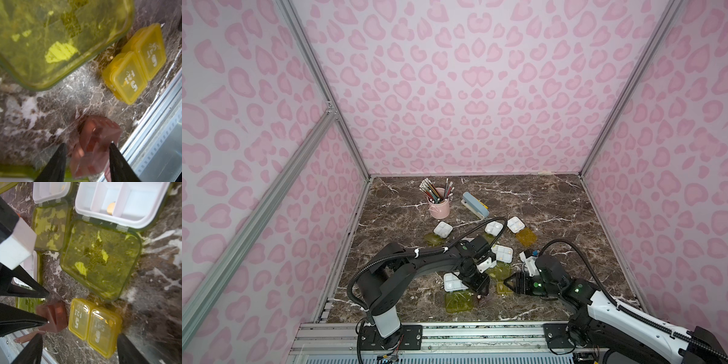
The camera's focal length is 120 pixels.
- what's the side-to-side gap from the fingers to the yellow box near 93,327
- Right by 1.5 cm
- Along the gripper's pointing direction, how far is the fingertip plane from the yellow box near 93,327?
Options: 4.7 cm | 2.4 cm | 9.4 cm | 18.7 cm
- 2.4 cm
